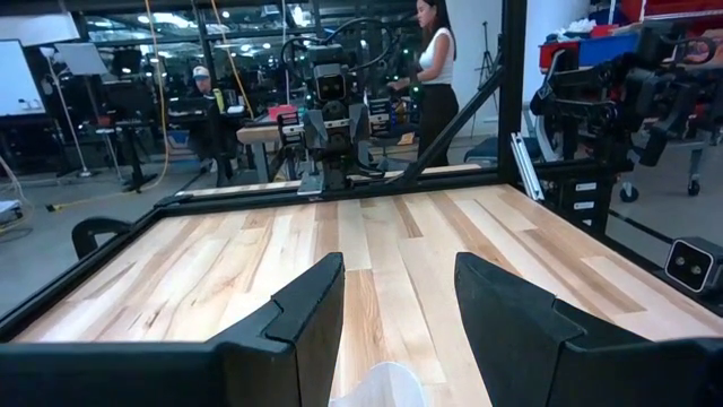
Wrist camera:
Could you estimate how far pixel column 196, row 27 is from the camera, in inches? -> 129.7 inches.
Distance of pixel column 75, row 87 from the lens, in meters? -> 2.877 meters, roughly.
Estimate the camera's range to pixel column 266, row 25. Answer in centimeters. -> It's roughly 341.7 centimeters from the lens.
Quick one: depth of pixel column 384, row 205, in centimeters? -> Roughly 64.4 centimeters from the viewpoint.
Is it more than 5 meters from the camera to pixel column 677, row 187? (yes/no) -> No
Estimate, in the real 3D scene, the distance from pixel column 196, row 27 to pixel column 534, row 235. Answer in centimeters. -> That's roughly 369.8 centimeters.
